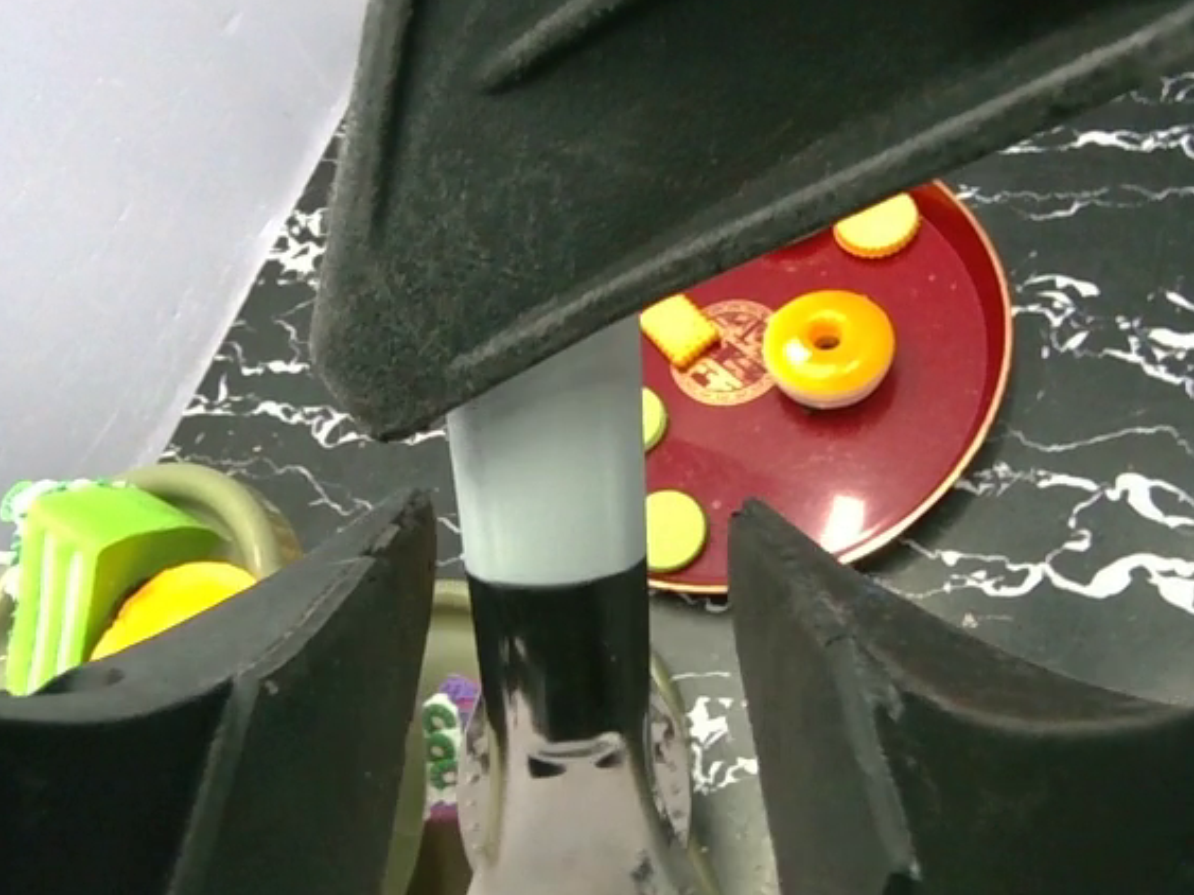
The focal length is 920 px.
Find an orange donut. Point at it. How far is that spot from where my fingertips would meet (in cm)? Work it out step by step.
Where the fingertips would meet: at (577, 508), depth ≈ 14.9 cm
Orange donut: at (830, 336), depth ≈ 49.6 cm
Ahead = object depth - fingertip depth = 49.6 - 14.9 = 34.7 cm
Right of the fingertips ≈ 13.1 cm
Down from the fingertips ≈ -5.2 cm
Total distance = sqrt(ahead^2 + right^2 + down^2) = sqrt(34.7^2 + 13.1^2 + (-5.2)^2) = 37.5 cm
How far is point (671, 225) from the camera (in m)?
0.082
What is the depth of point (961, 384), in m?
0.485
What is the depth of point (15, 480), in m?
0.589
